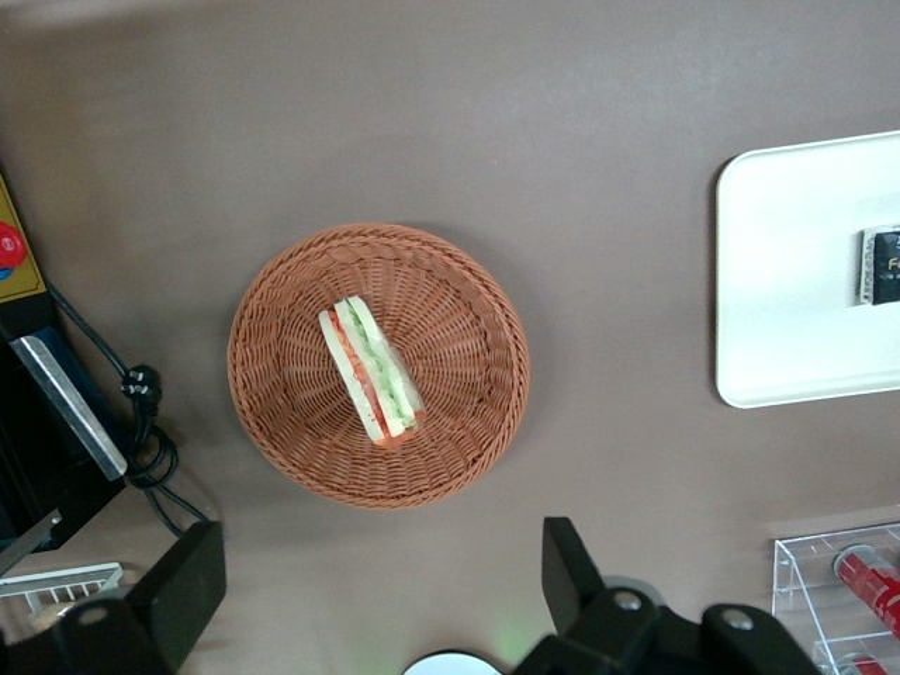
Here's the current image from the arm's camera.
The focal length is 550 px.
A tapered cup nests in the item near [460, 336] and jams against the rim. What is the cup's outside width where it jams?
27.6 cm
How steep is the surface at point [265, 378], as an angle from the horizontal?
60°
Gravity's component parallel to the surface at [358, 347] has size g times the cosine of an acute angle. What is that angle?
48°
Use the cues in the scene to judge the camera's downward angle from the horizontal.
74°
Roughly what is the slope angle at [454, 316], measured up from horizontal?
2°
